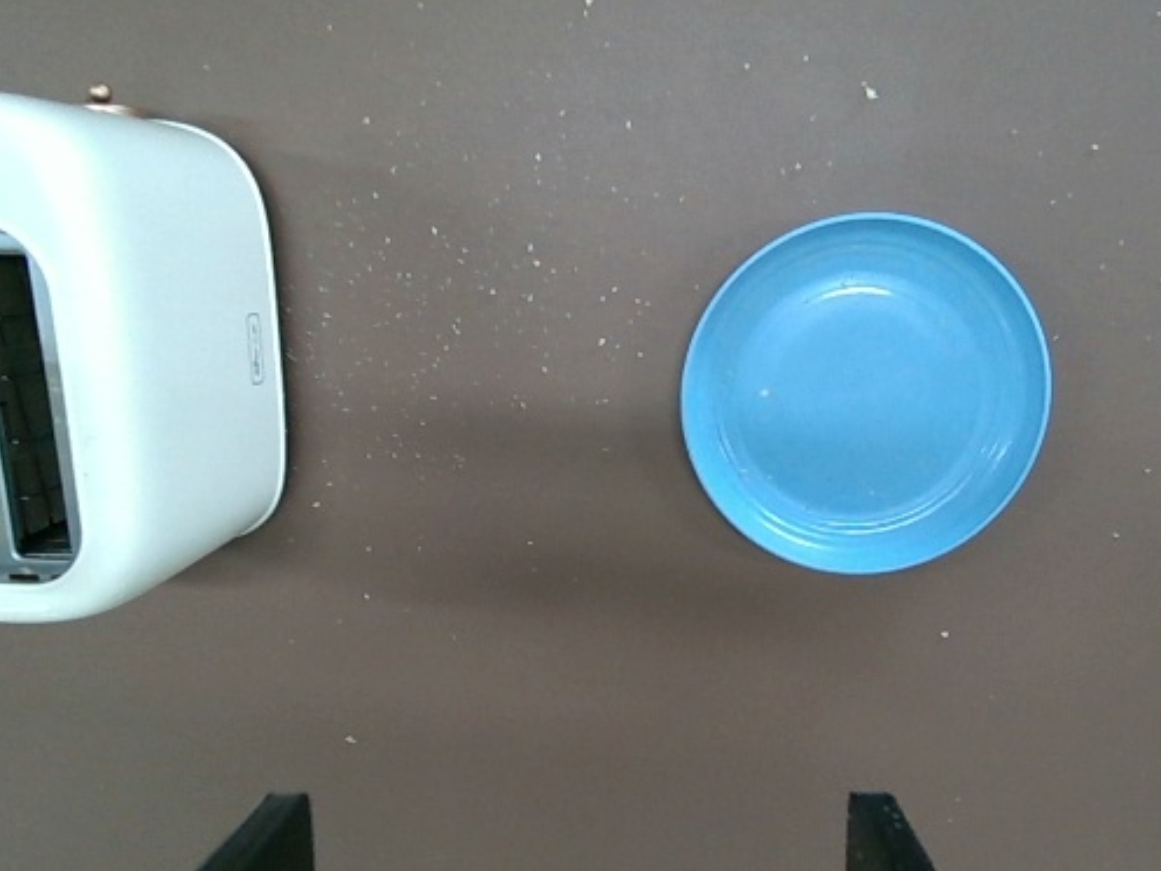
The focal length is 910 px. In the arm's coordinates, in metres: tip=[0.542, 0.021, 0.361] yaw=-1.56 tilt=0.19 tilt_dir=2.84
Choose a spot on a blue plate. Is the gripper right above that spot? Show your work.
Blue plate: at (863, 391)
Spot straight below the gripper: (660, 404)
Error right in the picture ≈ 0.114 m
Error up in the picture ≈ 0.008 m
Picture right, in the arm's axes = (cos(yaw), sin(yaw)) = (cos(-1.56), sin(-1.56)) = (0.011, -1.000)
Picture up, in the arm's axes = (-sin(yaw), cos(yaw)) = (1.000, 0.011)
Move = error right × picture right + error up × picture up = 0.114 × (0.011, -1.000) + 0.008 × (1.000, 0.011) = (0.009, -0.114) m
Target = tip + move = (0.542, 0.021) + (0.009, -0.114) = (0.551, -0.093) m
Distance to move = √(0.009² + (-0.114)²) = 0.114 m
Lined up (within 0.02 m)? 0.114 ≥ 0.02, so no
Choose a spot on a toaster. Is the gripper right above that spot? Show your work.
Toaster: at (85, 244)
Spot straight below the gripper: (660, 404)
Error right in the picture ≈ -0.219 m
Error up in the picture ≈ 0.099 m
Picture right, in the arm's axes = (cos(yaw), sin(yaw)) = (cos(-1.56), sin(-1.56)) = (0.011, -1.000)
Picture up, in the arm's axes = (-sin(yaw), cos(yaw)) = (1.000, 0.011)
Move = error right × picture right + error up × picture up = -0.219 × (0.011, -1.000) + 0.099 × (1.000, 0.011) = (0.097, 0.220) m
Target = tip + move = (0.542, 0.021) + (0.097, 0.220) = (0.639, 0.241) m
Distance to move = √(0.097² + 0.220²) = 0.240 m
Lined up (within 0.02 m)? 0.240 ≥ 0.02, so no
